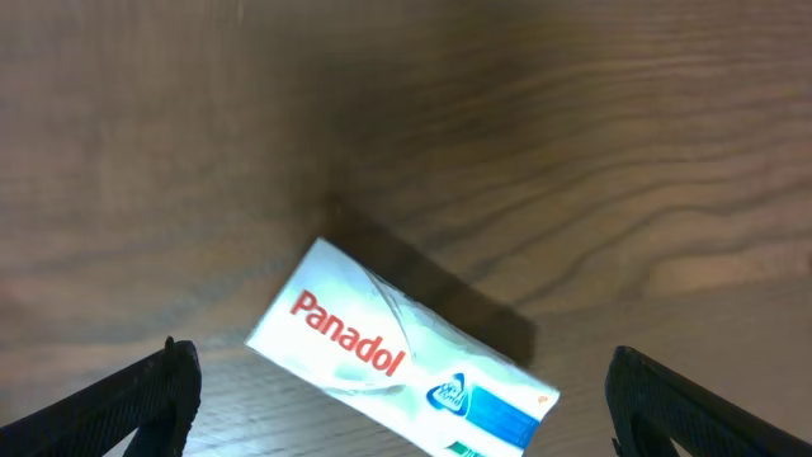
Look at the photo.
Query: Current distance from fingertips to the white Panadol box at x=345, y=331?
Result: 6.7 cm
